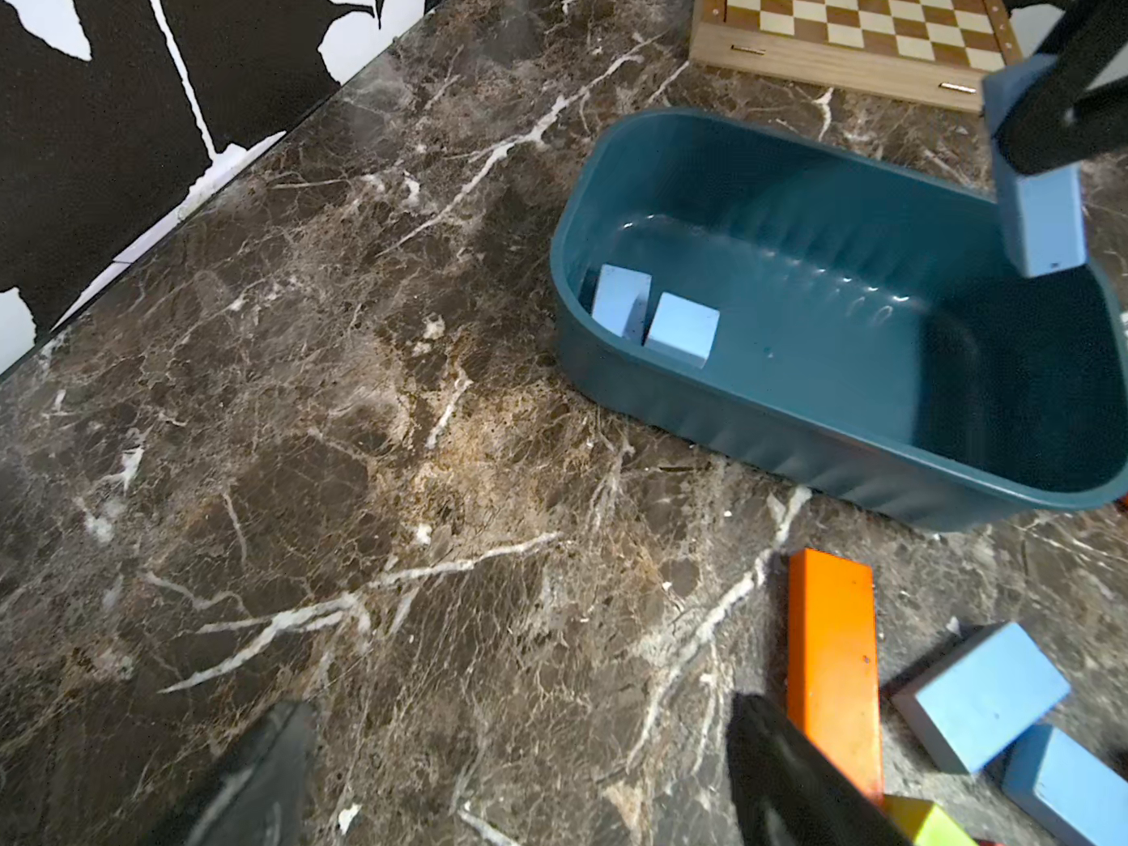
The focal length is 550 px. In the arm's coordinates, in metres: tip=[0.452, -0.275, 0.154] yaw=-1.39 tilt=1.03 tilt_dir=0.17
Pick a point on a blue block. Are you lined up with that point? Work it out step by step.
Blue block: at (1077, 797)
Where the gripper would land if it went straight down: (506, 748)
Error right in the image ≈ 0.211 m
Error up in the image ≈ -0.016 m
Image right, in the arm's axes = (cos(yaw), sin(yaw)) = (cos(-1.39), sin(-1.39)) = (0.180, -0.984)
Image up, in the arm's axes = (-sin(yaw), cos(yaw)) = (0.984, 0.180)
Move = error right × image right + error up × image up = 0.211 × (0.180, -0.984) + (-0.016) × (0.984, 0.180) = (0.022, -0.211) m
Goal = tip + move = (0.452, -0.275) + (0.022, -0.211) = (0.474, -0.486) m
Distance to move = √(0.022² + (-0.211)²) = 0.212 m
Lined up (within 0.02 m)? 0.212 ≥ 0.02, so no
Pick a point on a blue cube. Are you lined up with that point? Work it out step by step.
Blue cube: at (683, 332)
Where the gripper would land if it went straight down: (506, 748)
Error right in the image ≈ 0.087 m
Error up in the image ≈ 0.164 m
Image right, in the arm's axes = (cos(yaw), sin(yaw)) = (cos(-1.39), sin(-1.39)) = (0.180, -0.984)
Image up, in the arm's axes = (-sin(yaw), cos(yaw)) = (0.984, 0.180)
Move = error right × image right + error up × image up = 0.087 × (0.180, -0.984) + 0.164 × (0.984, 0.180) = (0.177, -0.056) m
Goal = tip + move = (0.452, -0.275) + (0.177, -0.056) = (0.629, -0.331) m
Distance to move = √(0.177² + (-0.056)²) = 0.186 m
Lined up (within 0.02 m)? 0.186 ≥ 0.02, so no
